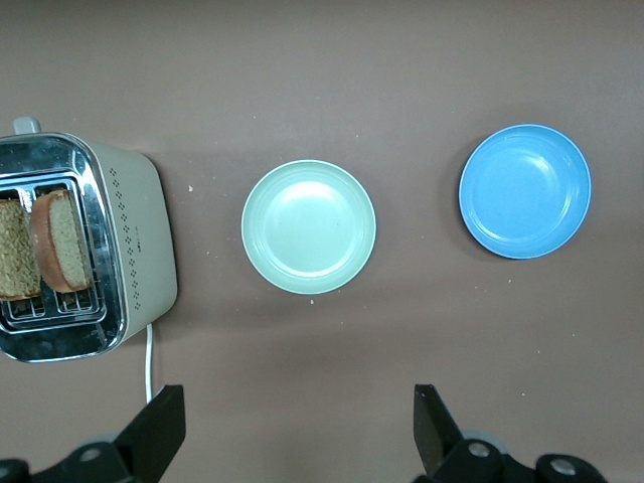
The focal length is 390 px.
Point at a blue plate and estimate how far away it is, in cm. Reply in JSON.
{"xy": [524, 191], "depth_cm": 58.3}
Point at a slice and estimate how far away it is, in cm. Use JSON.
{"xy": [58, 246], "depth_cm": 38.2}
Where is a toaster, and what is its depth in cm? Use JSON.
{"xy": [113, 183], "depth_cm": 43.6}
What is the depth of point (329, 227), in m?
0.588
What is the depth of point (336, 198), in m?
0.580
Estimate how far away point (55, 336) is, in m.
0.428
